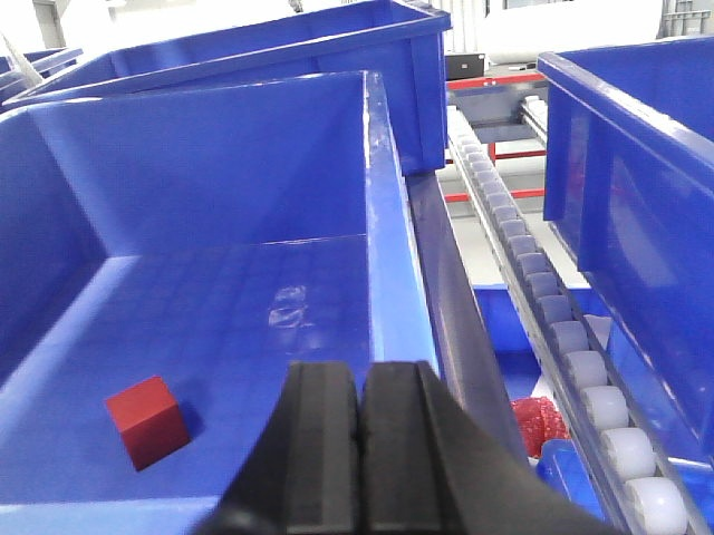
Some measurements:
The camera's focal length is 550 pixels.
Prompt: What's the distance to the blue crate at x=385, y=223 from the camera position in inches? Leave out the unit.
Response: 9.3

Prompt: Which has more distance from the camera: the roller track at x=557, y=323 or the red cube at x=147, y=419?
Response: roller track

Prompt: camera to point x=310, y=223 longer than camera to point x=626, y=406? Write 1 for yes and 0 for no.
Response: 1

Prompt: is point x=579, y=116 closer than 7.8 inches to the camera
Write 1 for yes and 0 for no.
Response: 0

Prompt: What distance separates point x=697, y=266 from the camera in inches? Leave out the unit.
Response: 11.6

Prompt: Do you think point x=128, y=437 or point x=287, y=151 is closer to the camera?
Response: point x=128, y=437

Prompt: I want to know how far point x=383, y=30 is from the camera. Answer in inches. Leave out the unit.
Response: 22.4

